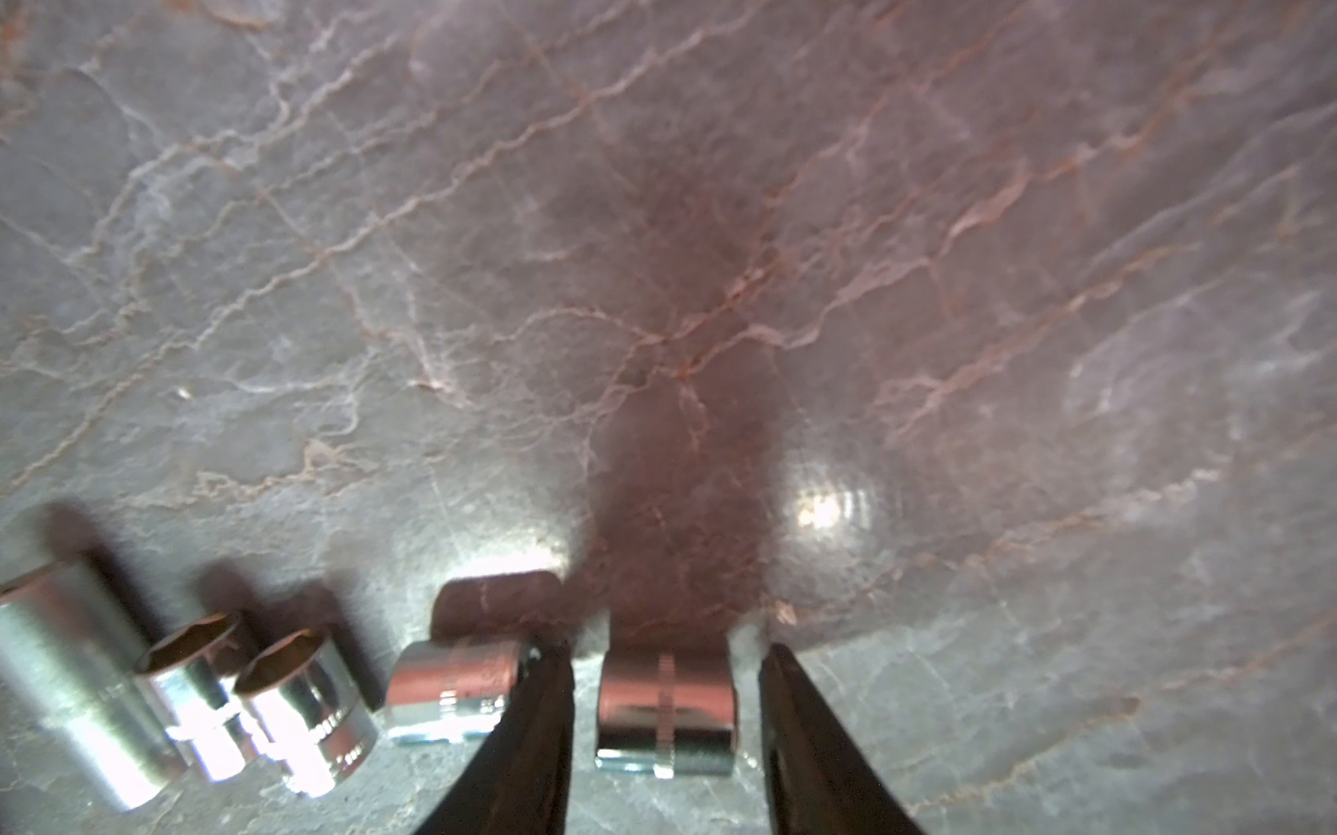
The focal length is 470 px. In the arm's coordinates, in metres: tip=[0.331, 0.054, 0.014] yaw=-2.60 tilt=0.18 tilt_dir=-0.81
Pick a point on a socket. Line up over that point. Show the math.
Socket: pixel (663, 710)
Where the gripper would land: (663, 679)
Offset right in the picture ≈ 0.001 m
Offset up in the picture ≈ 0.003 m
Picture right, in the arm's axes = (cos(yaw), sin(yaw)) = (cos(-2.60), sin(-2.60)) = (-0.857, -0.516)
Picture up, in the arm's axes = (-sin(yaw), cos(yaw)) = (0.516, -0.857)
Move = offset right × picture right + offset up × picture up = 0.001 × (-0.857, -0.516) + 0.003 × (0.516, -0.857) = (0.001, -0.003) m
Goal = tip + move = (0.331, 0.054) + (0.001, -0.003) = (0.332, 0.051) m
Length of the move = √(0.001² + (-0.003)²) = 0.003 m
Lined up already (within 0.02 m)? 0.003 < 0.02, so yes
